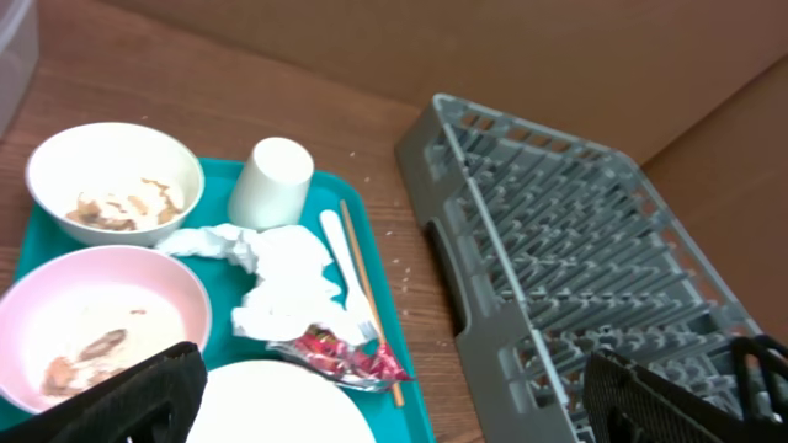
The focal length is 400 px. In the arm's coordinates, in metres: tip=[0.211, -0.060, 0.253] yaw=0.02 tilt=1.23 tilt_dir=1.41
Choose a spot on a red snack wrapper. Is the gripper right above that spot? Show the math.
Red snack wrapper: pixel (367, 373)
Where the gripper would land: below the image
Gap right in the image ~ 0.096 m
Gap up in the image ~ 0.092 m
Image right, in the arm's axes = (cos(yaw), sin(yaw)) = (cos(0.02), sin(0.02)) = (1.000, 0.020)
Image up, in the arm's axes = (-sin(yaw), cos(yaw)) = (-0.020, 1.000)
Move = gap right * image right + gap up * image up = 0.096 * (1.000, 0.020) + 0.092 * (-0.020, 1.000) = (0.094, 0.094) m
Target = tip + move = (0.211, -0.060) + (0.094, 0.094) = (0.305, 0.034) m
Length of the move = sqrt(0.094**2 + 0.094**2) = 0.133 m
Lined up (within 0.02 m)? 0.133 >= 0.02, so no
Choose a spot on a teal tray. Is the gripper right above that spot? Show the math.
Teal tray: pixel (398, 423)
Where the gripper would land: below the image
Gap right in the image ~ 0.145 m
Gap up in the image ~ 0.066 m
Image right, in the arm's axes = (cos(yaw), sin(yaw)) = (cos(0.02), sin(0.02)) = (1.000, 0.020)
Image up, in the arm's axes = (-sin(yaw), cos(yaw)) = (-0.020, 1.000)
Move = gap right * image right + gap up * image up = 0.145 * (1.000, 0.020) + 0.066 * (-0.020, 1.000) = (0.144, 0.069) m
Target = tip + move = (0.211, -0.060) + (0.144, 0.069) = (0.355, 0.009) m
Length of the move = sqrt(0.144**2 + 0.069**2) = 0.160 m
Lined up (within 0.02 m)? 0.160 >= 0.02, so no
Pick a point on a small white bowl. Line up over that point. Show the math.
Small white bowl: pixel (94, 153)
Where the gripper would land: below the image
Gap right in the image ~ -0.174 m
Gap up in the image ~ 0.237 m
Image right, in the arm's axes = (cos(yaw), sin(yaw)) = (cos(0.02), sin(0.02)) = (1.000, 0.020)
Image up, in the arm's axes = (-sin(yaw), cos(yaw)) = (-0.020, 1.000)
Move = gap right * image right + gap up * image up = -0.174 * (1.000, 0.020) + 0.237 * (-0.020, 1.000) = (-0.179, 0.234) m
Target = tip + move = (0.211, -0.060) + (-0.179, 0.234) = (0.032, 0.174) m
Length of the move = sqrt((-0.179)**2 + 0.234**2) = 0.295 m
Lined up before the move (within 0.02 m)? 0.295 >= 0.02, so no
